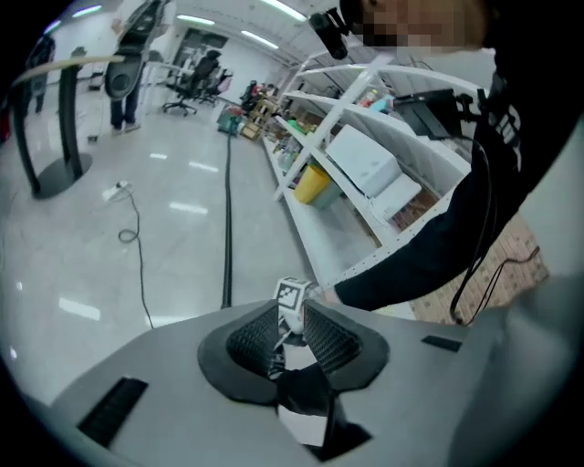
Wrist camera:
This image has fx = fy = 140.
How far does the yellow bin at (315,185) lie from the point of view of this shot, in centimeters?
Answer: 108.5cm.
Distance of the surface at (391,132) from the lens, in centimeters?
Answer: It's 66.0cm away.
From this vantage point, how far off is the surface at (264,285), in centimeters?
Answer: The surface at (264,285) sits about 76.2cm away.
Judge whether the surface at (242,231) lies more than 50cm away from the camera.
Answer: yes
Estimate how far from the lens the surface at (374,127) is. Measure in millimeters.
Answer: Maybe 800mm.
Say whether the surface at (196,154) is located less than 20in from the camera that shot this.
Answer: no
